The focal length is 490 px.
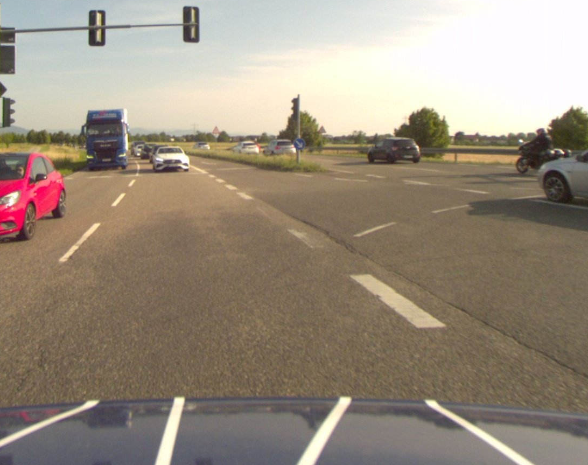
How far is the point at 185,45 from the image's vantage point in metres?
18.8

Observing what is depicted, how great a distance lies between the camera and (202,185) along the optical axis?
60.7ft

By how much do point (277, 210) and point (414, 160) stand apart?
1831 cm

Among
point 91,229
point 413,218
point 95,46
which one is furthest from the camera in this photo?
point 95,46

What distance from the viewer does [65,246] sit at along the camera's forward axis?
25.5ft

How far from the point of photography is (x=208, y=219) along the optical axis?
10551 mm

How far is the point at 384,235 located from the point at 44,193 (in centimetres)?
611

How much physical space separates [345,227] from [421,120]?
43974 millimetres

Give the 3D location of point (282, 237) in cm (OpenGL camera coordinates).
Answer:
(-26, -8, -858)

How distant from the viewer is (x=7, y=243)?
22.9 feet

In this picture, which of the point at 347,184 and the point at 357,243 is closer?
the point at 357,243

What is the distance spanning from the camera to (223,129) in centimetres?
4774

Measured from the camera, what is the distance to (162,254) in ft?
24.0

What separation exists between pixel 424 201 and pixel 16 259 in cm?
961

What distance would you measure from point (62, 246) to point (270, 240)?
11.5 feet

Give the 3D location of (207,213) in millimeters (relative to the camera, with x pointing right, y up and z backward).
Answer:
(-2062, 414, -11292)

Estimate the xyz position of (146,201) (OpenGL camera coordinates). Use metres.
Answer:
(-4.22, 0.82, -13.50)

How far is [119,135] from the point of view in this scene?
92.3 feet

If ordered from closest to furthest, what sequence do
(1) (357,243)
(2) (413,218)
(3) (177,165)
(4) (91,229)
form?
1. (1) (357,243)
2. (4) (91,229)
3. (2) (413,218)
4. (3) (177,165)

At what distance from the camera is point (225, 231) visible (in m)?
9.08

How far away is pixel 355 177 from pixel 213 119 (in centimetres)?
2949

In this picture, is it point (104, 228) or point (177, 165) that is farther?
point (177, 165)

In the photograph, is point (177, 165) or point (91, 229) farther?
point (177, 165)
